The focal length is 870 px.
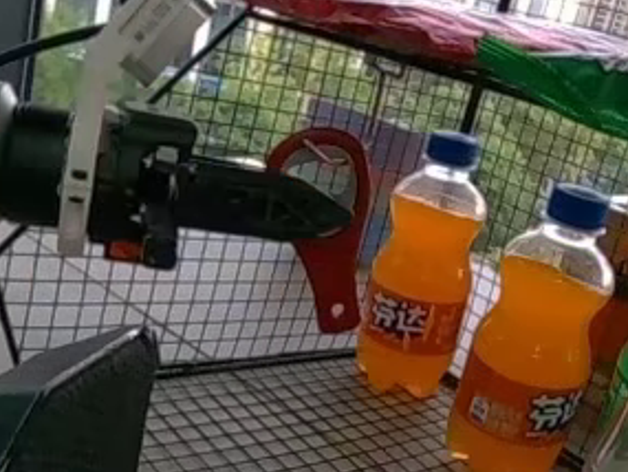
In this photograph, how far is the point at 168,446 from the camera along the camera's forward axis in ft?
1.35

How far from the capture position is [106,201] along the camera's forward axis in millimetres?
349

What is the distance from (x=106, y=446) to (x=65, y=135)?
0.918 ft

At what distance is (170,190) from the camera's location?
34.9 cm

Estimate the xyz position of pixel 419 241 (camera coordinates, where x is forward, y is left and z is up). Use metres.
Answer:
(0.486, -0.060, -0.003)

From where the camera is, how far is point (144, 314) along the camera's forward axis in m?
0.55

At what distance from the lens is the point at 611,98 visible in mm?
259

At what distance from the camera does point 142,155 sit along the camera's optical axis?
348 mm

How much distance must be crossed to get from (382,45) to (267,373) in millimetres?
238

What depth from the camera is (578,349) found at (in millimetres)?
408

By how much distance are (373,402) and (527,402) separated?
4.48 inches

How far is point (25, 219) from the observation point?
1.161 feet

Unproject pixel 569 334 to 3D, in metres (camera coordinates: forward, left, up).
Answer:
(0.405, -0.122, -0.047)

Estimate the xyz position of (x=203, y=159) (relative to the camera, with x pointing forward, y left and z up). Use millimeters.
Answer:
(361, 44, 31)

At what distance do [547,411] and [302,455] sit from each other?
0.12 m

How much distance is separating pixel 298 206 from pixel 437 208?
136 millimetres

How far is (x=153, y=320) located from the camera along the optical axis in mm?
537
